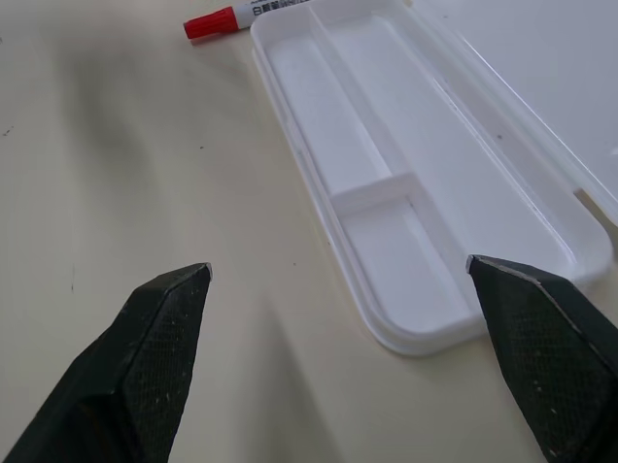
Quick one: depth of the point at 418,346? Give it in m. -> 0.136 m
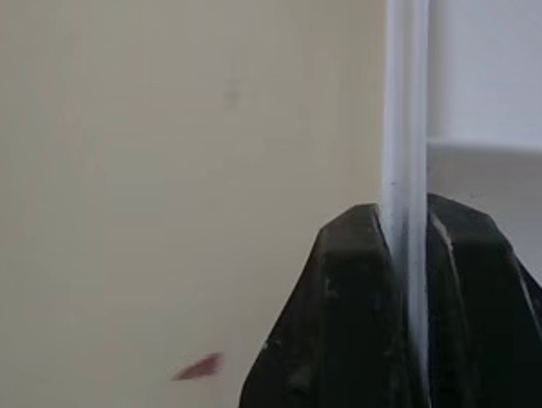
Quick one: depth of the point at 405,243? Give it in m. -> 0.083 m
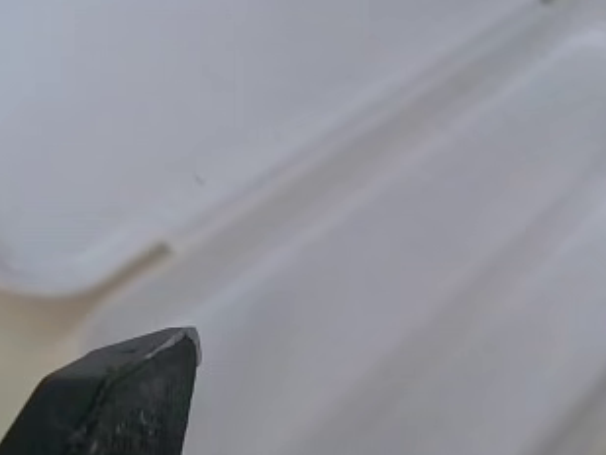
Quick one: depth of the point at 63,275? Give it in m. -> 0.176 m
